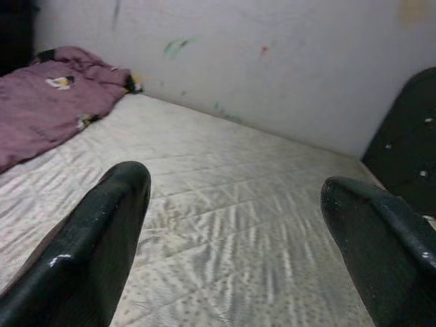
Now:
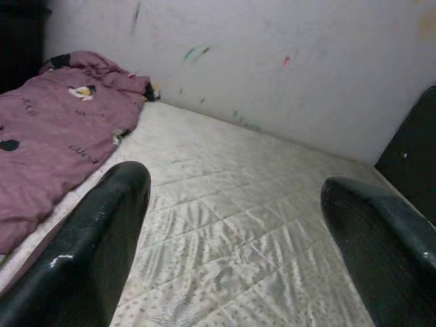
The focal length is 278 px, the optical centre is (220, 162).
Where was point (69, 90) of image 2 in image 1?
[47, 80]
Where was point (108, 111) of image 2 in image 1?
[81, 99]
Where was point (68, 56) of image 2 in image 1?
[53, 51]
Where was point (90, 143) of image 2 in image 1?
[52, 125]
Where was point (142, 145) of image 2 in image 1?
[110, 130]
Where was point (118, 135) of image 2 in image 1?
[85, 120]
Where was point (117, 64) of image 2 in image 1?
[101, 58]
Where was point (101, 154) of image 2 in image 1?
[61, 135]
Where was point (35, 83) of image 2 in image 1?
[15, 74]
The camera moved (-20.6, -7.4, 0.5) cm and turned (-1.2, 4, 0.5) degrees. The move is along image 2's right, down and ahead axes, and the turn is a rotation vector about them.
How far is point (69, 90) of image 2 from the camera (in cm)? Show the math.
In image 1: (47, 80)
Lens distortion: small
Without the rotation = (47, 80) rotated by (1.2, -4, -0.5) degrees = (17, 71)
Parallax in x = 17 - 69 = -52 px
Pixels from centre = 17 - 220 = -203 px
Depth = (focal length · move right - pixels from centre · move ahead) / parallax = (278 · (-20.6) - (-203) · 0.5) / (-52) = (-5726.8 - (-101.5)) / (-52) = -5625.3 / (-52) = 108.2 cm
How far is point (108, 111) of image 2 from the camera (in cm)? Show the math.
In image 1: (81, 99)
Lens distortion: small
Without the rotation = (81, 99) rotated by (1.2, -4, -0.5) degrees = (54, 92)
Parallax in x = 54 - 108 = -54 px
Pixels from centre = 54 - 220 = -166 px
Depth = (focal length · move right - pixels from centre · move ahead) / parallax = (278 · (-20.6) - (-166) · 0.5) / (-54) = (-5726.8 - (-83)) / (-54) = -5643.8 / (-54) = 104.5 cm
